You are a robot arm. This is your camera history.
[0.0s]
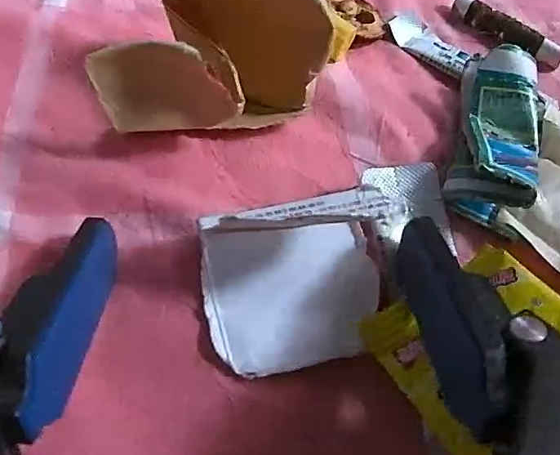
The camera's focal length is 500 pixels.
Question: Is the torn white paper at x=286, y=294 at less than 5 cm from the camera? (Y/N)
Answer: N.

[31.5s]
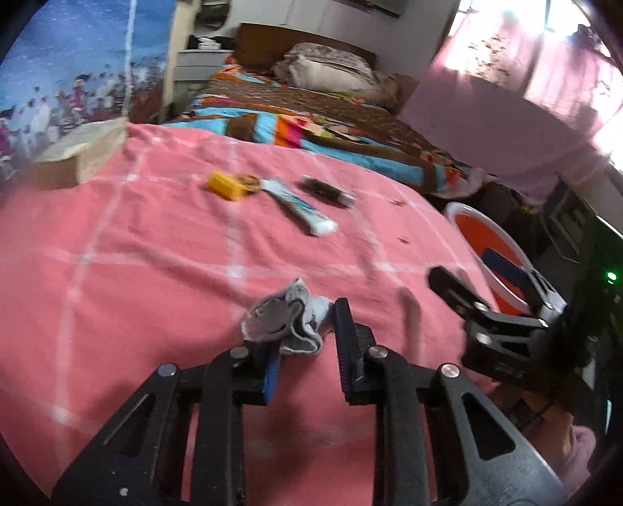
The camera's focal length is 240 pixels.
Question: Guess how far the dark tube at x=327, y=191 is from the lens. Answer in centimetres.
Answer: I'd say 21.9 cm.

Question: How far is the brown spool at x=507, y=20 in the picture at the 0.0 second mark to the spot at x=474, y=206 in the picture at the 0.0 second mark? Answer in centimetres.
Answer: roughly 10.8 cm

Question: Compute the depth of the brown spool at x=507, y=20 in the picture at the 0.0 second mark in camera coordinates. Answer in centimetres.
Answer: The brown spool at x=507, y=20 in the picture at the 0.0 second mark sits about 18.9 cm away.

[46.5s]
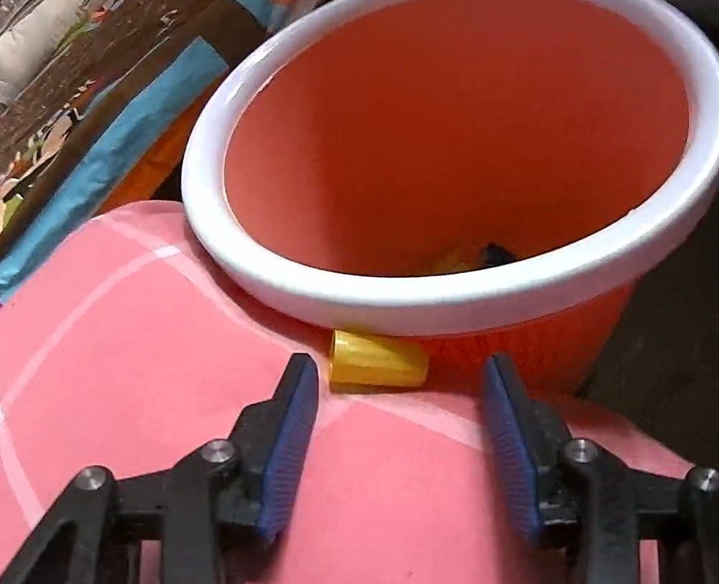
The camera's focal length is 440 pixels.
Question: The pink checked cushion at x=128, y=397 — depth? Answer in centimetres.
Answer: It's 11.8 cm away.

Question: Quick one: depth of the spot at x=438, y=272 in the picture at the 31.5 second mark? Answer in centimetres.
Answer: Roughly 14.2 cm from the viewpoint.

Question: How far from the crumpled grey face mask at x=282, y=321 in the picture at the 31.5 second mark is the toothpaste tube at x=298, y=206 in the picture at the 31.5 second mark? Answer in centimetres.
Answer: Roughly 11.6 cm.

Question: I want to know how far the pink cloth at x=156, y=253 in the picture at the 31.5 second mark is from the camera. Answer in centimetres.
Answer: Maybe 12.7 cm.

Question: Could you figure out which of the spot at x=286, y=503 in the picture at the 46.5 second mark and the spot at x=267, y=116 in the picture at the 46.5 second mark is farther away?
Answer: I'd go with the spot at x=267, y=116 in the picture at the 46.5 second mark.

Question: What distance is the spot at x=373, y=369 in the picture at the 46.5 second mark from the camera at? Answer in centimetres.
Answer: That's 12.3 cm.

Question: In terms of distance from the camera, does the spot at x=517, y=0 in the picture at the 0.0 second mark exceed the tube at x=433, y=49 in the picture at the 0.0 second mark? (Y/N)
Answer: Y.

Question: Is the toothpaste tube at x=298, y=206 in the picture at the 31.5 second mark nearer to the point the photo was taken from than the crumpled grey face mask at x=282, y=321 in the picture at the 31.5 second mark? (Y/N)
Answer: N.

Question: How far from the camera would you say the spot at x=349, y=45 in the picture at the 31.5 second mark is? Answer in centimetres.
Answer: That's 173.1 cm.

